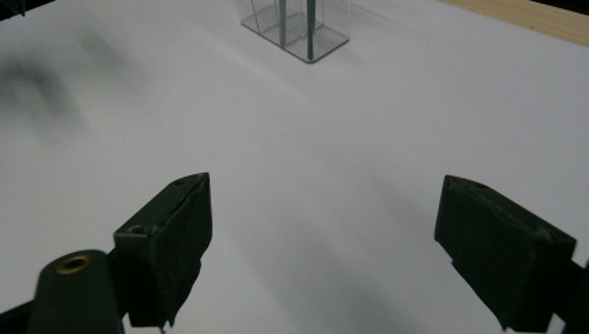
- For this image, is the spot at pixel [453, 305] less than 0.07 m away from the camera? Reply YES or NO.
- NO
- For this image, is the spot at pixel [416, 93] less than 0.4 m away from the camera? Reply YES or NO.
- YES
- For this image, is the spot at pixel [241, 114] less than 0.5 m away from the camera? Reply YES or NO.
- YES
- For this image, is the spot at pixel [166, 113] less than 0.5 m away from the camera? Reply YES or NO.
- YES
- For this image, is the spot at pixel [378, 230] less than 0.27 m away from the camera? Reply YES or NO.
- YES
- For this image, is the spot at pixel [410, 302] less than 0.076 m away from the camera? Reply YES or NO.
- NO
